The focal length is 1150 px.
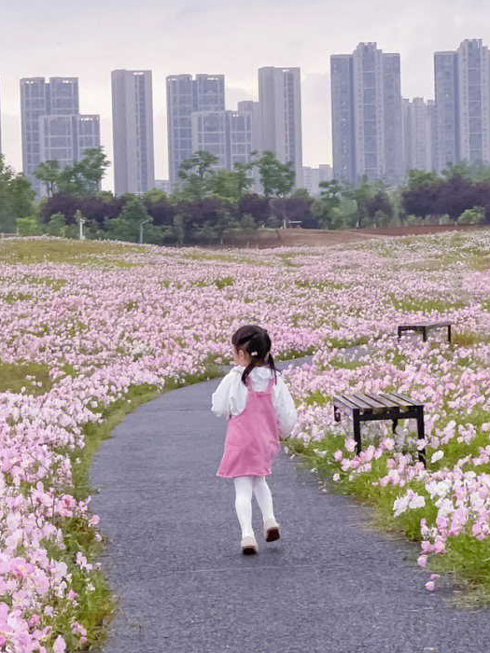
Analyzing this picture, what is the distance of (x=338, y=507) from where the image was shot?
35.1 feet

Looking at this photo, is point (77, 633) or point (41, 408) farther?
point (41, 408)

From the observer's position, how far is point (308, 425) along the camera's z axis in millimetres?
13845

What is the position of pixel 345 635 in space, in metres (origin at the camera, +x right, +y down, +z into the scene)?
(0.60, 1.85, 6.87)

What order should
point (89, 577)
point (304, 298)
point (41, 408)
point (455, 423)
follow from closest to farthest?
point (89, 577) → point (455, 423) → point (41, 408) → point (304, 298)

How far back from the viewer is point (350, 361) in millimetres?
21158

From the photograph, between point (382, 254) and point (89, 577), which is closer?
point (89, 577)

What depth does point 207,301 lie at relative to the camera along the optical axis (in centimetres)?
3186

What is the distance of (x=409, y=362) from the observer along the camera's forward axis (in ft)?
62.2

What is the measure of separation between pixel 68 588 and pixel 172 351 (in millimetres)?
15328

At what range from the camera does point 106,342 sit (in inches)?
908

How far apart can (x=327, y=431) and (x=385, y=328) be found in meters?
14.4

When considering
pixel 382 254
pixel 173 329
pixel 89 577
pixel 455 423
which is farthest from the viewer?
pixel 382 254

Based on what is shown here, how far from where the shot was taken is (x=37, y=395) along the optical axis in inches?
683

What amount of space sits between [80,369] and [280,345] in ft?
20.4

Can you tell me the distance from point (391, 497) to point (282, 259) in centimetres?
5717

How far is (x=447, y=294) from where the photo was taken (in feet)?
122

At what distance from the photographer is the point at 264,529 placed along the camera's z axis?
9.49 m

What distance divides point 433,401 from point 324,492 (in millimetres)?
3562

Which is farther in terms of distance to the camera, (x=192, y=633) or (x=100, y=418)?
(x=100, y=418)

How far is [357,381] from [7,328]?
958 cm

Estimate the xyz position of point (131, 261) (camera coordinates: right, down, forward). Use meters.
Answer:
(-5.46, -3.10, 55.46)

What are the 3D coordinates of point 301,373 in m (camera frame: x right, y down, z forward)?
(0.94, 0.79, 19.35)
